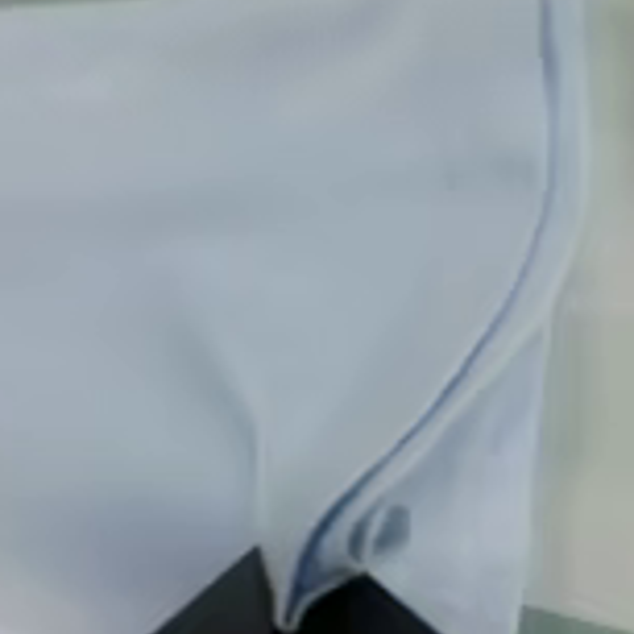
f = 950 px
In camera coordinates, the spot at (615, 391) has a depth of 224 mm.
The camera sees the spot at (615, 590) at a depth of 241 mm.
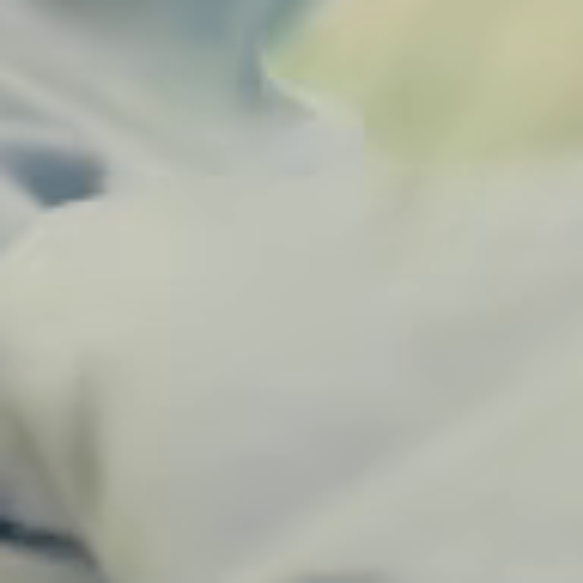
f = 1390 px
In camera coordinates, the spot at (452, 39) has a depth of 566 mm.
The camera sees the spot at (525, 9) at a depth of 554 mm.
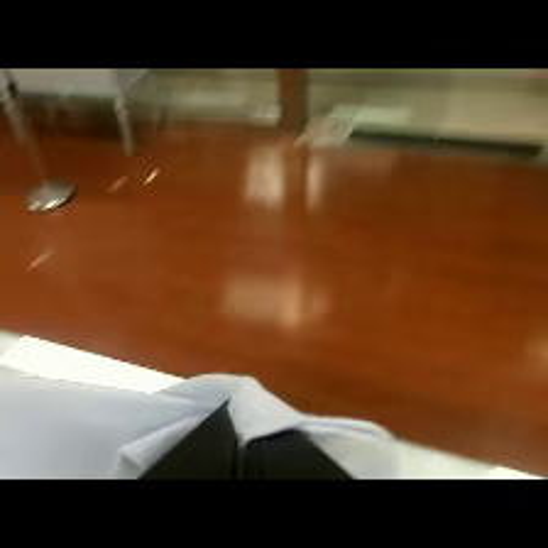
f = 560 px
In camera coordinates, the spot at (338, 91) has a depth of 1000 mm.
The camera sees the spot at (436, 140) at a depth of 917 mm.
